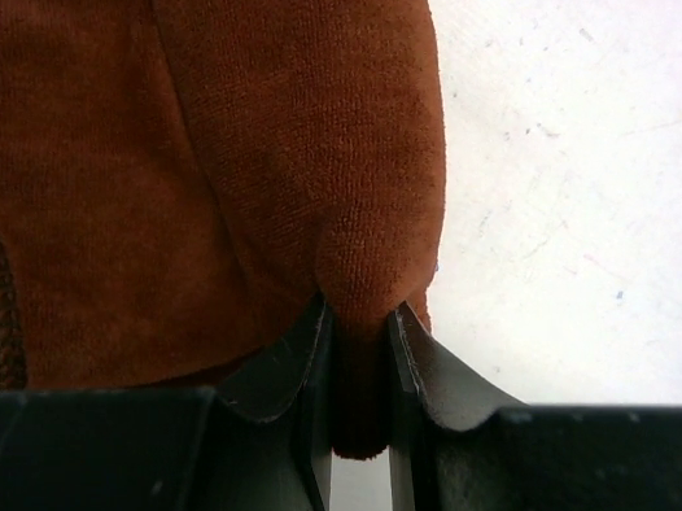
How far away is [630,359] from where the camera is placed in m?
0.290

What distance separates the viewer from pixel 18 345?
0.155 meters

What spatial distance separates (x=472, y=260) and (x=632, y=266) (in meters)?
0.118

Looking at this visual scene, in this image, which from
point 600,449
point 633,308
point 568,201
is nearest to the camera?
point 600,449

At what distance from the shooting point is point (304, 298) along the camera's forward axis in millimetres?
149

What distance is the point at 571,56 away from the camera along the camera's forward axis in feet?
0.821

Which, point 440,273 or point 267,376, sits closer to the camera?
point 267,376

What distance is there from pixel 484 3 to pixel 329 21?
0.118 m

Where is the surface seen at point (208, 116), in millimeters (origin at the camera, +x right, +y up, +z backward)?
(-40, 42, -155)

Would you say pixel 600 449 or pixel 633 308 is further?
pixel 633 308

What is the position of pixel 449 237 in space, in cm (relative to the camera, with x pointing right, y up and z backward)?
(4.8, 0.8, -22.6)

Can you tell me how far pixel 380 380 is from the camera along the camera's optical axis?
0.126m

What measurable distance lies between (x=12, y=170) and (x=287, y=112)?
0.084m

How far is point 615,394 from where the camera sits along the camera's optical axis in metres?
0.286

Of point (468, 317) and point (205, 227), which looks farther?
point (468, 317)

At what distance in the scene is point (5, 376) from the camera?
15.4cm

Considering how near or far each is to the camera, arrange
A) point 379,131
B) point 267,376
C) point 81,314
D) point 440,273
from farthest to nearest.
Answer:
point 440,273 > point 81,314 > point 379,131 > point 267,376

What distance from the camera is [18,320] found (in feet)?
0.506

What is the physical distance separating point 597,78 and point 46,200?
25.8cm

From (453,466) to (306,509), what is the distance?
0.026 m

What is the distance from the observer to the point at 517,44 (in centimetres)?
23.4

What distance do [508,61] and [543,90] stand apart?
0.084 ft

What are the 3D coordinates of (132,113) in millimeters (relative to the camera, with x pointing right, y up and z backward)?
(-66, 45, -164)
